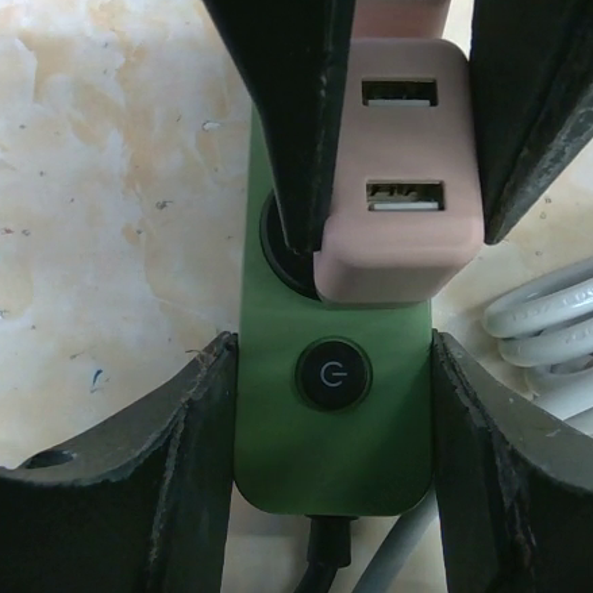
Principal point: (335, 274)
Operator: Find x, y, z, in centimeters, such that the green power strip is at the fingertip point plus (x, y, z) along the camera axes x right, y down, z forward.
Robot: (0.1, 2.2, -2.2)
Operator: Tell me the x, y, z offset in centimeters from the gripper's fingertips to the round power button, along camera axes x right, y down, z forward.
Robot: (0.0, 0.3, -2.0)
